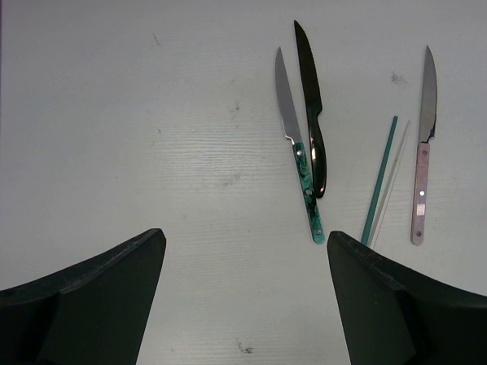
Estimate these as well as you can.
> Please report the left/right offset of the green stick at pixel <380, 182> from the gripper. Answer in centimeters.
right by 14.4cm
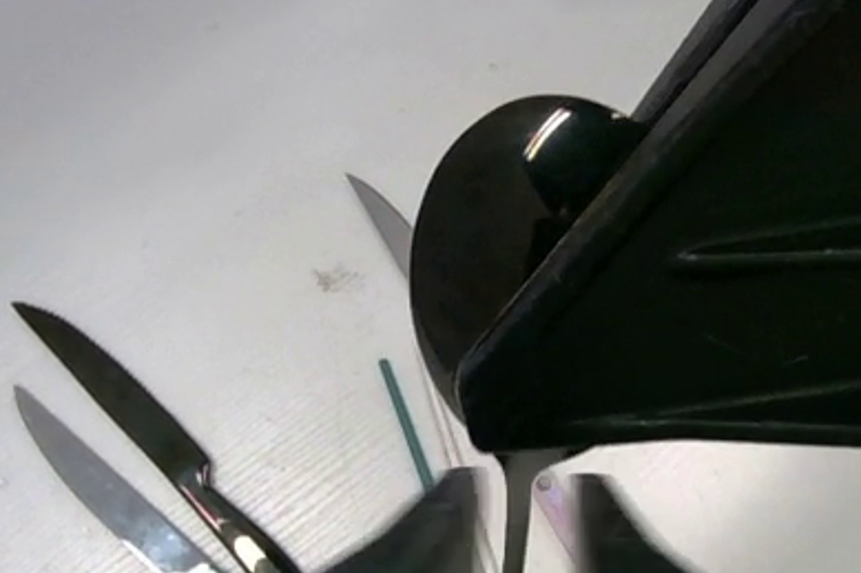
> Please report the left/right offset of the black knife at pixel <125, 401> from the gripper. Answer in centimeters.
left by 18.6cm
